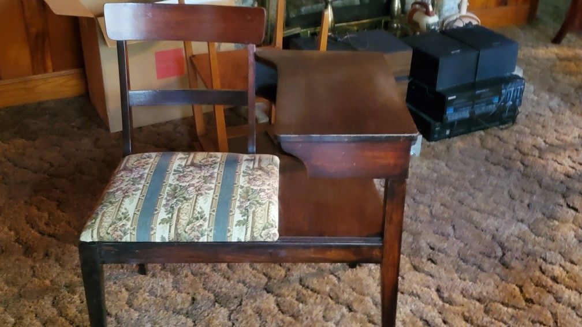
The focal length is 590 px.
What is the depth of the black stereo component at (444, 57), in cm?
236.3
